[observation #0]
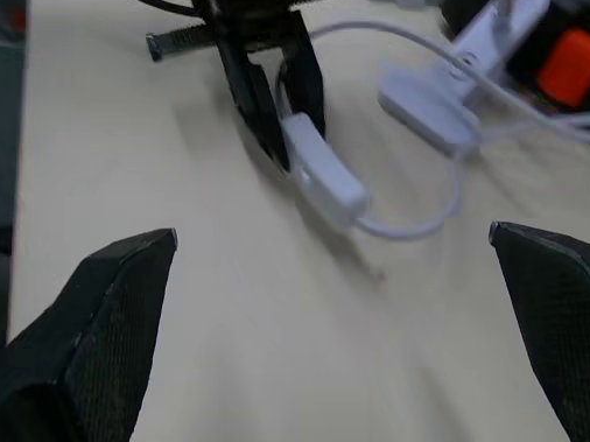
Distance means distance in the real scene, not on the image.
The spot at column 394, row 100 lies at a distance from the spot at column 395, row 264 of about 110 mm.
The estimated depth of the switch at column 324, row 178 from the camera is 193 mm.
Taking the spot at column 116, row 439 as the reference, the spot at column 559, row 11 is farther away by 198 mm.
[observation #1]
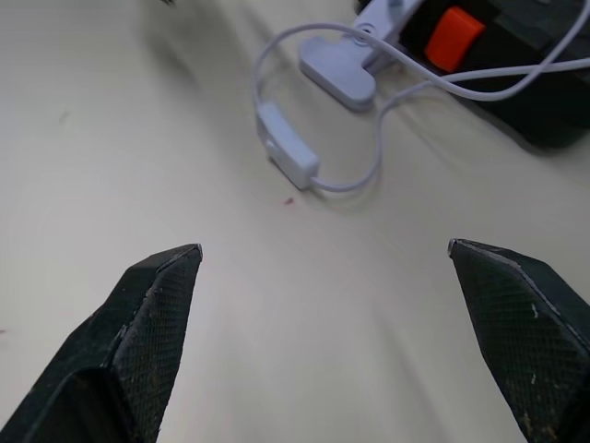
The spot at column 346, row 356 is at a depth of 188 mm.
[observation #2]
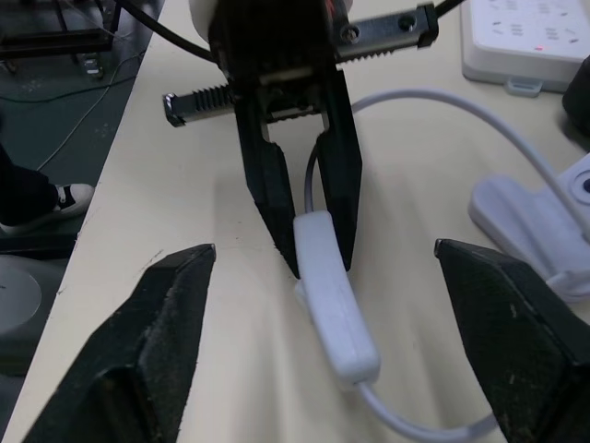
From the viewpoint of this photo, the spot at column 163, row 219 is 206 mm away.
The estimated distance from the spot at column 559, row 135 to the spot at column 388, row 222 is 152 mm.
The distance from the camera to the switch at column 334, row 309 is 104 mm.
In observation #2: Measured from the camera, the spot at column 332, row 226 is 126 mm away.
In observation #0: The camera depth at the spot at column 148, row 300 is 86 mm.
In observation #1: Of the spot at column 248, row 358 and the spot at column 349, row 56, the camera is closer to the spot at column 248, row 358.
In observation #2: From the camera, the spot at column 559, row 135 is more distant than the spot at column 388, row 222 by 44 mm.
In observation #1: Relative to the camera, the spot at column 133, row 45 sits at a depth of 268 mm.
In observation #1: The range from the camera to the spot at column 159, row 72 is 261 mm.
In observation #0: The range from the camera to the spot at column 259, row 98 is 213 mm.
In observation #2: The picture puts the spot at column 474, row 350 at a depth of 81 mm.
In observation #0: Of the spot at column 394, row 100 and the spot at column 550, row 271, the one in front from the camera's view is the spot at column 550, row 271.
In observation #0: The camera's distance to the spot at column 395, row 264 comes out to 232 mm.
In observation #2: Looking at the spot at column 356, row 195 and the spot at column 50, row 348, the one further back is the spot at column 50, row 348.
